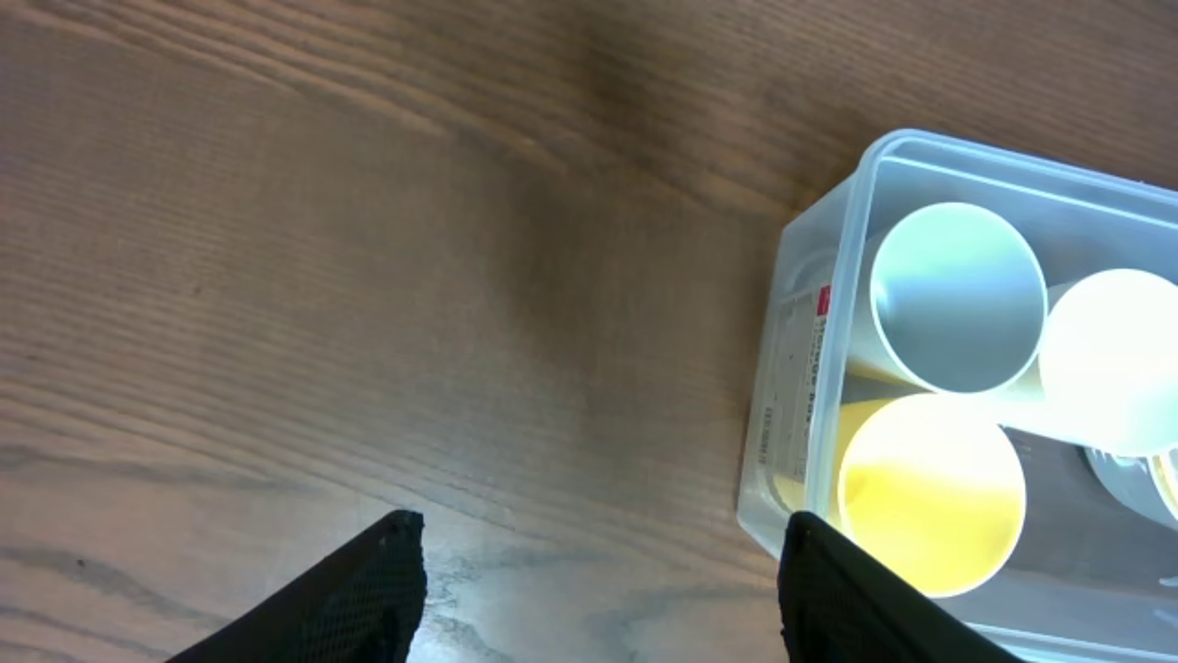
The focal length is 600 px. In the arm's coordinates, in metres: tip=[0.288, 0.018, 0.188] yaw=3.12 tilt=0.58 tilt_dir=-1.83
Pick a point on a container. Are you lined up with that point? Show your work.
Container: at (1077, 604)
Spot straight below the gripper: (527, 445)
Offset right in the picture: about 0.300 m
Offset up in the picture: about -0.088 m
Picture right, in the arm's axes = (cos(yaw), sin(yaw)) = (cos(3.12), sin(3.12)) = (-1.000, 0.022)
Picture up, in the arm's axes = (-sin(yaw), cos(yaw)) = (-0.022, -1.000)
Move = offset right * picture right + offset up * picture up = 0.300 * (-1.000, 0.022) + (-0.088) * (-0.022, -1.000) = (-0.298, 0.095) m
New position = tip + move = (0.288, 0.018) + (-0.298, 0.095) = (-0.010, 0.113) m
Distance to move = sqrt((-0.298)^2 + 0.095^2) = 0.313 m
Lined up (within 0.02 m)? 0.313 >= 0.02, so no
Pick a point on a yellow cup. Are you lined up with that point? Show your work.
Yellow cup: at (930, 487)
Spot straight below the gripper: (527, 445)
Offset right in the picture: about 0.161 m
Offset up in the picture: about -0.013 m
Picture right, in the arm's axes = (cos(yaw), sin(yaw)) = (cos(3.12), sin(3.12)) = (-1.000, 0.022)
Picture up, in the arm's axes = (-sin(yaw), cos(yaw)) = (-0.022, -1.000)
Move = offset right * picture right + offset up * picture up = 0.161 * (-1.000, 0.022) + (-0.013) * (-0.022, -1.000) = (-0.161, 0.017) m
New position = tip + move = (0.288, 0.018) + (-0.161, 0.017) = (0.127, 0.035) m
Distance to move = sqrt((-0.161)^2 + 0.017^2) = 0.162 m
Lined up (within 0.02 m)? 0.162 >= 0.02, so no
